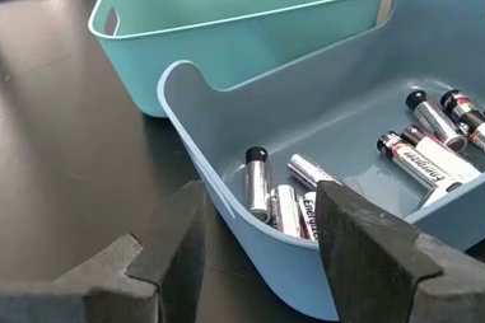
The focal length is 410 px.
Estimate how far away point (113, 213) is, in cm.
24.8
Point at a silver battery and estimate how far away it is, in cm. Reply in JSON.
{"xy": [303, 167], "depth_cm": 24.0}
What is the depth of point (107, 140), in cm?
30.2
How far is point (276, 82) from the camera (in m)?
0.256
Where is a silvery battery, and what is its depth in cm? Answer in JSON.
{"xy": [456, 165], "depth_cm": 21.8}
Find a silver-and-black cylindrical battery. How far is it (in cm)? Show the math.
Position in the image: (427, 112)
Endpoints: (409, 94), (463, 148)
Apparent span = √((463 − 409)² + (148 − 94)²) = 76 px
Real span ≈ 4.7 cm
Distance from the camera = focal length × real span / apparent span = 410 × 4.7 / 76 = 25.4 cm
